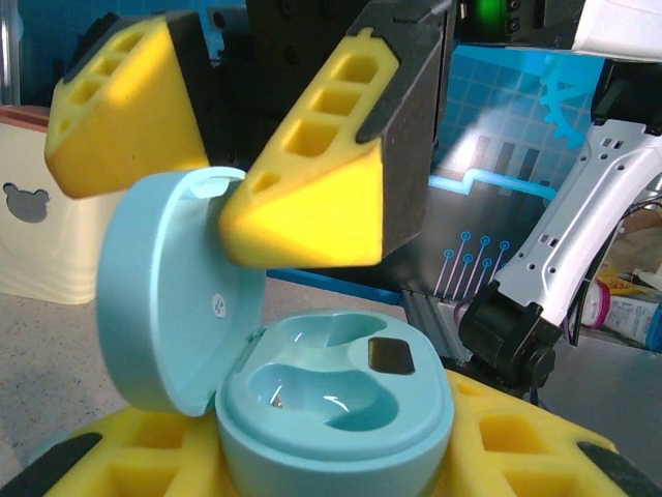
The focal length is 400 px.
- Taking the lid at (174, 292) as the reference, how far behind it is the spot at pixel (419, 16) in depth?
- 0.038 m.
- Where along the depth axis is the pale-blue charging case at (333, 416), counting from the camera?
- 0.067 m.
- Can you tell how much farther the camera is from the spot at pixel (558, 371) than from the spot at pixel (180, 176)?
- 0.527 m.
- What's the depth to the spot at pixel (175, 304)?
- 0.062 m.
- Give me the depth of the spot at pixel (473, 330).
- 0.404 m.
